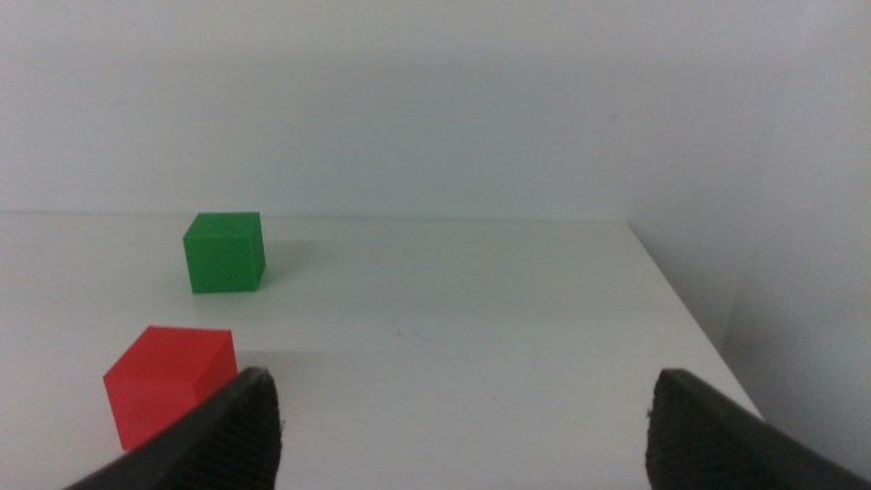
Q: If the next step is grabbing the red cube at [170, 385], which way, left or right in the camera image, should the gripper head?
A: left
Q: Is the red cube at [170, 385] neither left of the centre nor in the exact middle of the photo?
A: no
